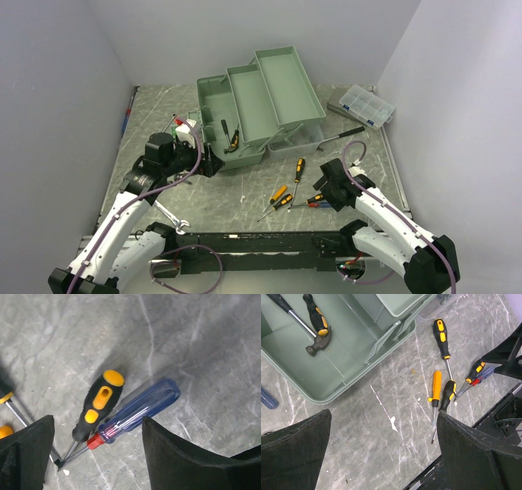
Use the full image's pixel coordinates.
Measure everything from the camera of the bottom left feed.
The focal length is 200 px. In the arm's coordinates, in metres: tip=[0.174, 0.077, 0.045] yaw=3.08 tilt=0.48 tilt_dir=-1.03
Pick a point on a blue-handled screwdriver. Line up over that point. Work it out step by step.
Blue-handled screwdriver: pixel (141, 405)
Going straight down, the gripper lands at: (103, 408)
Error right in the image ~ 0.030 m
Error up in the image ~ 0.003 m
Image right, in the arm's axes = (cos(yaw), sin(yaw)) = (cos(3.08), sin(3.08)) = (-0.998, 0.062)
Image up, in the arm's axes = (-sin(yaw), cos(yaw)) = (-0.062, -0.998)
Move = error right * image right + error up * image up = 0.030 * (-0.998, 0.062) + 0.003 * (-0.062, -0.998) = (-0.030, -0.001) m
Target = tip + move = (0.174, 0.077) + (-0.030, -0.001) = (0.144, 0.076) m
Length of the move = sqrt((-0.030)**2 + (-0.001)**2) = 0.030 m
Lined up already (within 0.02 m)? 0.030 >= 0.02, so no
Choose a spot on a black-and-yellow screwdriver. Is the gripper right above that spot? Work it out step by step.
Black-and-yellow screwdriver: pixel (98, 400)
Going straight down, the gripper lands at: (103, 408)
Error right in the image ~ -0.003 m
Error up in the image ~ 0.007 m
Image right, in the arm's axes = (cos(yaw), sin(yaw)) = (cos(3.08), sin(3.08)) = (-0.998, 0.062)
Image up, in the arm's axes = (-sin(yaw), cos(yaw)) = (-0.062, -0.998)
Move = error right * image right + error up * image up = -0.003 * (-0.998, 0.062) + 0.007 * (-0.062, -0.998) = (0.003, -0.007) m
Target = tip + move = (0.174, 0.077) + (0.003, -0.007) = (0.177, 0.070) m
Length of the move = sqrt(0.003**2 + (-0.007)**2) = 0.008 m
Lined up (within 0.02 m)? 0.008 < 0.02, so yes
